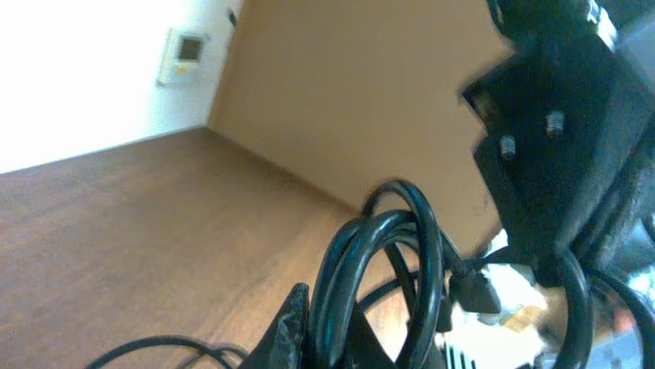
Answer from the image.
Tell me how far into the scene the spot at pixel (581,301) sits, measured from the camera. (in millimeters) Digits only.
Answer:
101
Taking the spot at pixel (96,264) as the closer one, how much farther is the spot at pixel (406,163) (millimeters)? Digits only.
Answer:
416
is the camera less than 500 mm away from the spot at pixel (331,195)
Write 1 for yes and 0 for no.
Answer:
0
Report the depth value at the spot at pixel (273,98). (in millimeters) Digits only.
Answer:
909
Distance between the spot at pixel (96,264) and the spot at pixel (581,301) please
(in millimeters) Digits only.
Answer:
517
